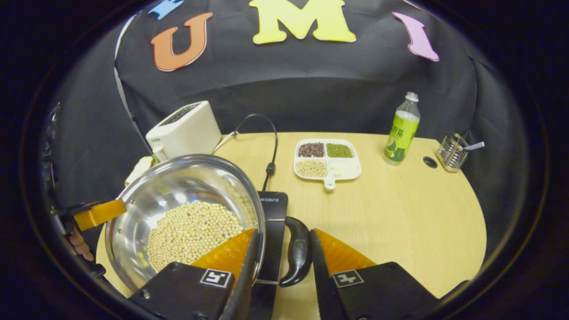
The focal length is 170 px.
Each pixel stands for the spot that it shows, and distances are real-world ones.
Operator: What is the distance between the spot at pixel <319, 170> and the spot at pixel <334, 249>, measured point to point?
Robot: 0.276 m
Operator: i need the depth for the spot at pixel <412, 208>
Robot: 0.251 m
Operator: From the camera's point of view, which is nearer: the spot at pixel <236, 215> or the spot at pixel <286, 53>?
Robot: The spot at pixel <236, 215>
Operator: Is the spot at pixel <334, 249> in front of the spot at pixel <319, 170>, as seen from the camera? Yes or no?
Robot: Yes
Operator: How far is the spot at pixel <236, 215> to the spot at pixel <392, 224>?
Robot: 0.281 m
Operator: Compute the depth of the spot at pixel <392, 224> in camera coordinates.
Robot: 0.238 m
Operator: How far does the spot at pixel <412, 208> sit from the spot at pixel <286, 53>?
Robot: 0.633 m
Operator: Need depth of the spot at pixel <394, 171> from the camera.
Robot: 0.347 m
